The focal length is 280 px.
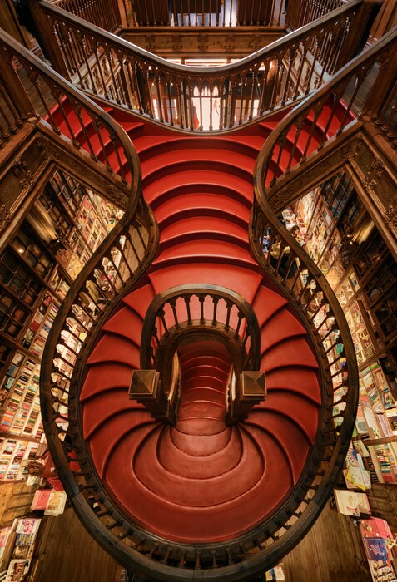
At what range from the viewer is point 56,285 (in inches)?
205

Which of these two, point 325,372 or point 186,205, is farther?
point 186,205

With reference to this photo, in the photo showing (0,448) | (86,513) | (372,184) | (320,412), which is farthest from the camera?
(0,448)

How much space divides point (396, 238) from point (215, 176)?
2535 mm

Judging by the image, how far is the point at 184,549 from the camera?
7.51 feet

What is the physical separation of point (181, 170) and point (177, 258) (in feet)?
5.26

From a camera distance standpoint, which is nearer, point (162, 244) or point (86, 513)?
point (86, 513)

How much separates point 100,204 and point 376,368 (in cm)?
632

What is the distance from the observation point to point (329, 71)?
432cm

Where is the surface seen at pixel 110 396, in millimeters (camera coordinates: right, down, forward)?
(-992, 1184, 3133)

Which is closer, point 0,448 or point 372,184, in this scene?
point 372,184

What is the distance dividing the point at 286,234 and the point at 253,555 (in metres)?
2.81

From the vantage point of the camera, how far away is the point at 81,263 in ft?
19.5

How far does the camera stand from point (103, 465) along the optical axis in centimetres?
274

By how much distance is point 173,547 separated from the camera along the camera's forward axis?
2.30 metres

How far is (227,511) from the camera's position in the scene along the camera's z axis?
2660mm

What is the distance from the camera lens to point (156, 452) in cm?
305

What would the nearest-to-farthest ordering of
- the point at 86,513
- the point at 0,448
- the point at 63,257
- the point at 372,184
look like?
the point at 86,513 → the point at 372,184 → the point at 0,448 → the point at 63,257

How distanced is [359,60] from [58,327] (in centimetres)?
382

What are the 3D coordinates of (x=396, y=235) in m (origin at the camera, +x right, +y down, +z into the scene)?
(2.14, -0.60, 3.01)

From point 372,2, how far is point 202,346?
4758mm

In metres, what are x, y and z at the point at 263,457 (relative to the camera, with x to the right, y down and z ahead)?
(0.68, 1.74, 2.90)

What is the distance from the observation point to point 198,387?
4746 mm
